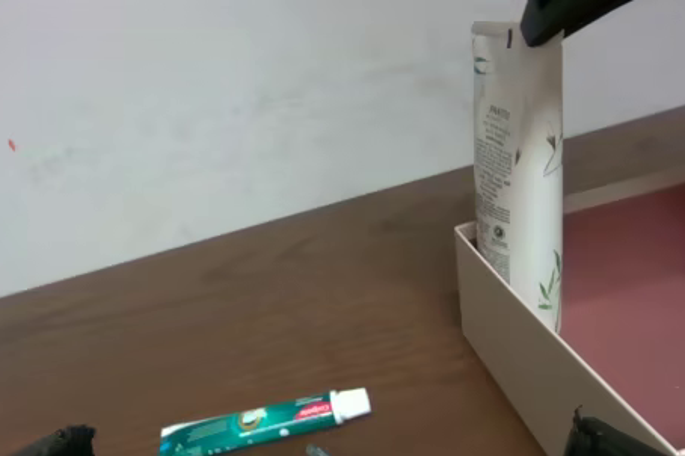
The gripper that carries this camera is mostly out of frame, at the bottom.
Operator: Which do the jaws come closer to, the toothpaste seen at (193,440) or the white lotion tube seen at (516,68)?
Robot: the white lotion tube
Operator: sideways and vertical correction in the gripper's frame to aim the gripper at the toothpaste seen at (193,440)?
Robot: 8.4 cm left, then 17.0 cm down
